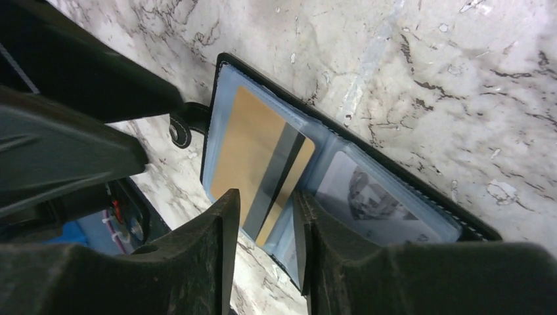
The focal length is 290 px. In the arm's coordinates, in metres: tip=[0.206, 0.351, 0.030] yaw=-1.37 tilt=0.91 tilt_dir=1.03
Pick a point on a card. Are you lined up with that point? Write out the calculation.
Card: pixel (267, 150)
Going straight down, the gripper lands at: (274, 191)
Error right in the image ~ -0.004 m
Error up in the image ~ 0.022 m
Image right, in the arm's axes = (cos(yaw), sin(yaw)) = (cos(-1.37), sin(-1.37)) = (0.199, -0.980)
Image up, in the arm's axes = (-sin(yaw), cos(yaw)) = (0.980, 0.199)
Move = error right * image right + error up * image up = -0.004 * (0.199, -0.980) + 0.022 * (0.980, 0.199) = (0.021, 0.008) m
Goal = tip + move = (0.206, 0.351) + (0.021, 0.008) = (0.227, 0.359) m
Distance to move = sqrt(0.021**2 + 0.008**2) = 0.022 m
Lined up (within 0.02 m)? 0.022 >= 0.02, so no
